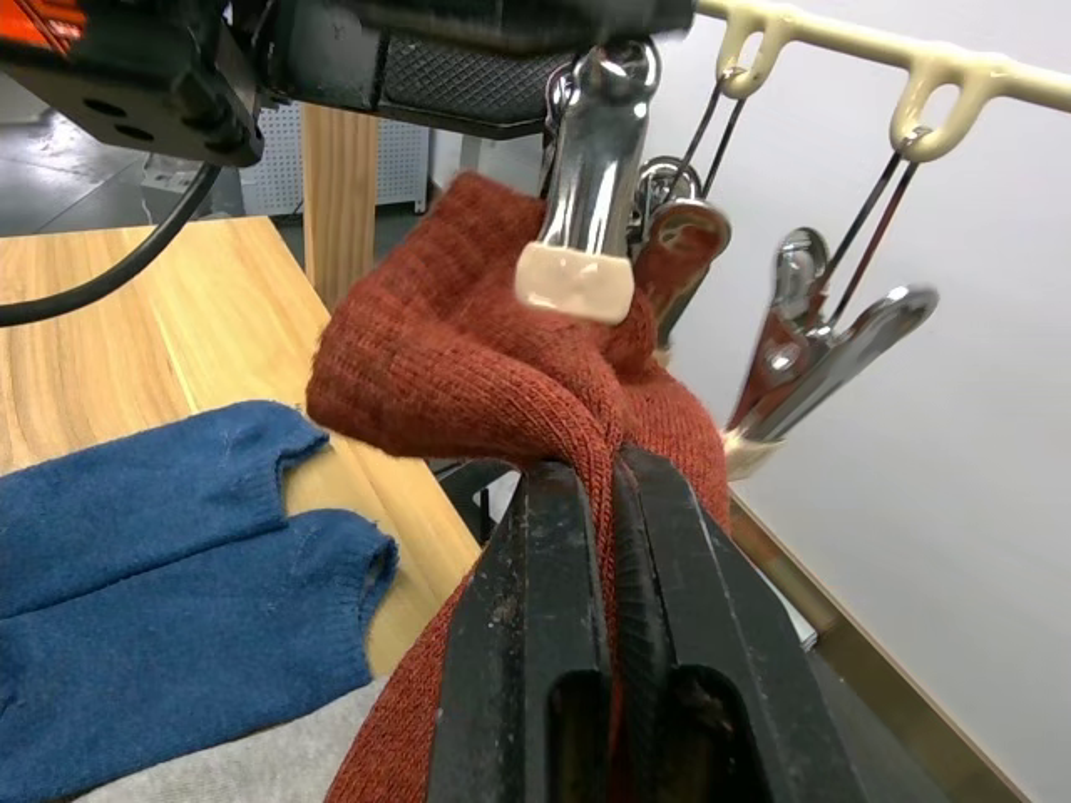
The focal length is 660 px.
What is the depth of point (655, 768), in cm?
6.2
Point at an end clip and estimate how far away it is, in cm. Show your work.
Pixel: (586, 158)
Edges: (569, 315), (614, 45)
Apparent span = √((614 − 569)² + (315 − 45)²) = 274 px
Real span ≈ 4.4 cm
Distance from the camera = focal length × real span / apparent span = 660 × 4.4 / 274 = 10.6 cm
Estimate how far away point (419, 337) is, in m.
0.108
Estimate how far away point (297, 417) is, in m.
0.365
